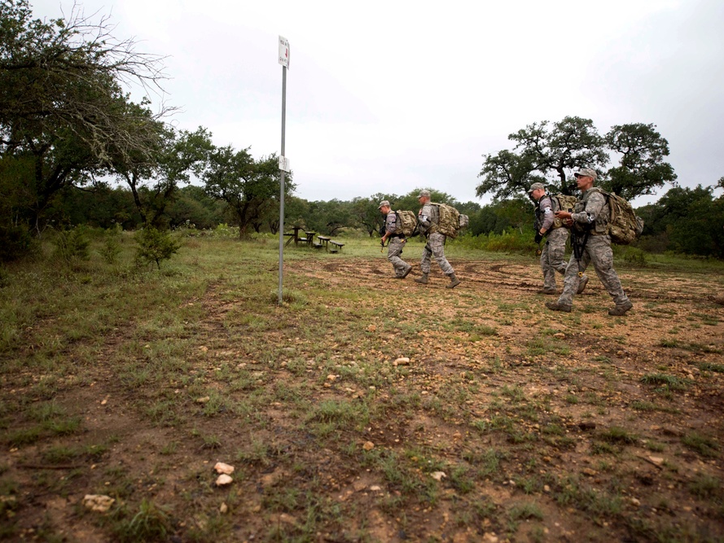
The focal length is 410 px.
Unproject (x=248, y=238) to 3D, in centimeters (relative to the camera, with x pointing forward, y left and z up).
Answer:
(2260, 637, 182)

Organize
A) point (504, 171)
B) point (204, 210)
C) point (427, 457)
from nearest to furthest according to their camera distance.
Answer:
point (427, 457), point (504, 171), point (204, 210)

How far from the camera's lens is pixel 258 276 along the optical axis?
954cm

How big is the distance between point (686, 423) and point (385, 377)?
7.27 feet

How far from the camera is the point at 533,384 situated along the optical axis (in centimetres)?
364

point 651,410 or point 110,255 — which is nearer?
point 651,410

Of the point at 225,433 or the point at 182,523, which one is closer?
the point at 182,523

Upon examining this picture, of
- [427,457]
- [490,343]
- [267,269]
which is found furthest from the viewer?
[267,269]

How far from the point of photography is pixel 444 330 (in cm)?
528

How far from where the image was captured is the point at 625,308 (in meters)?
6.21

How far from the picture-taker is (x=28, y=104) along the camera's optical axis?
7223 millimetres

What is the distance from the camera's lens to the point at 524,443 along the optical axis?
2698mm

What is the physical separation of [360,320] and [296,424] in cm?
293

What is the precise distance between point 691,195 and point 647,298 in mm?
27326

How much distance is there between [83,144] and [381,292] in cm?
1065

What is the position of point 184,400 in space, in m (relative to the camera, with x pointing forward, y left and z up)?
(3.10, 1.38, -1.00)

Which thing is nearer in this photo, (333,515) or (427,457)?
(333,515)

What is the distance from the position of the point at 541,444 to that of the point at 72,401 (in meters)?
3.37

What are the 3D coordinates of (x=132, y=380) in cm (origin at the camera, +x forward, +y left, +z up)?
(340, 196, -93)

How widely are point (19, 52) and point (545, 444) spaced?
9.82 m

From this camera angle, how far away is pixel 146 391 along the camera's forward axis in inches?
127

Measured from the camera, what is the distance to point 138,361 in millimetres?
3858

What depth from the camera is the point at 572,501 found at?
2.16m
